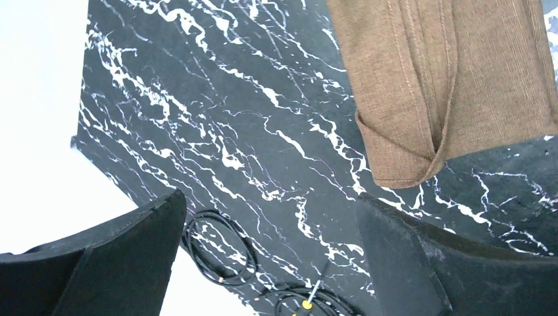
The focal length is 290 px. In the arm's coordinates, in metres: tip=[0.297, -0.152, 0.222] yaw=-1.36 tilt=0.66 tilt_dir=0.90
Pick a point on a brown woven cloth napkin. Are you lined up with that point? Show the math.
Brown woven cloth napkin: pixel (448, 60)
Going straight down, the gripper lands at: (353, 115)
Gap right in the picture ≈ 0.082 m
Gap up in the picture ≈ 0.061 m
Picture right, in the arm's axes = (cos(yaw), sin(yaw)) = (cos(-1.36), sin(-1.36)) = (0.209, -0.978)
Picture up, in the arm's axes = (-sin(yaw), cos(yaw)) = (0.978, 0.209)
Move = gap right · picture right + gap up · picture up = 0.082 · (0.209, -0.978) + 0.061 · (0.978, 0.209) = (0.077, -0.067) m
Goal = tip + move = (0.297, -0.152) + (0.077, -0.067) = (0.374, -0.219) m
Distance to move = √(0.077² + (-0.067)²) = 0.102 m
Lined up (within 0.02 m)? 0.102 ≥ 0.02, so no
